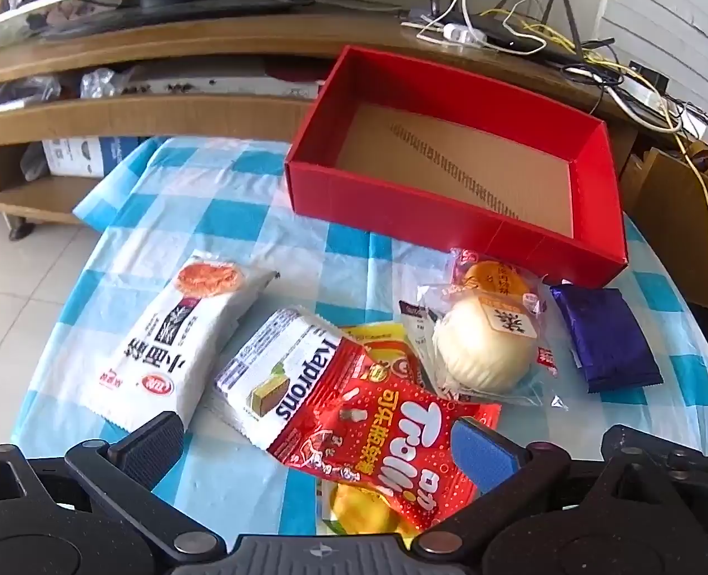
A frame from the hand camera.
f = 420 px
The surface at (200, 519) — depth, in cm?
about 17.5 centimeters
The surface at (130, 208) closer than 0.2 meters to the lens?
no
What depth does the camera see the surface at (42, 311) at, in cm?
about 55.8 centimeters
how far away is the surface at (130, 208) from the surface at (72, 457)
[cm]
about 32.3 centimeters
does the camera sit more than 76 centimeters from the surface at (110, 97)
no
